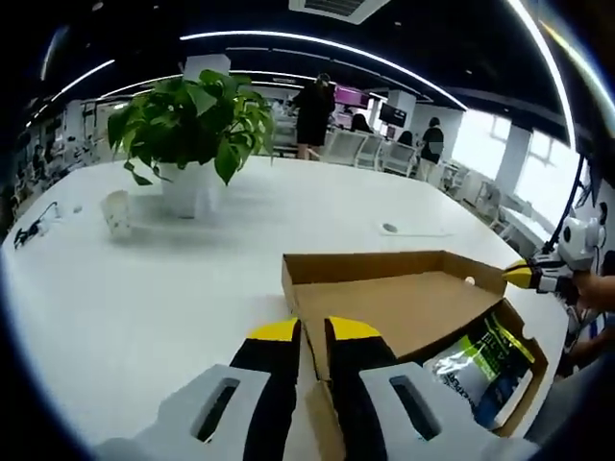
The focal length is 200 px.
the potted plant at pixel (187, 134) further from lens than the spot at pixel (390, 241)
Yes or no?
No
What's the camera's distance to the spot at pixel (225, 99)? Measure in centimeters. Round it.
25 centimeters
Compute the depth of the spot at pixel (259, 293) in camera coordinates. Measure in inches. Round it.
10 inches
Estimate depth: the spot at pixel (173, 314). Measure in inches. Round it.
8 inches
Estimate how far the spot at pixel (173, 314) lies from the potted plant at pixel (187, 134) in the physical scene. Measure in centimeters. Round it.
27 centimeters
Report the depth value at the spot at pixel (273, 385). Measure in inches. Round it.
2 inches
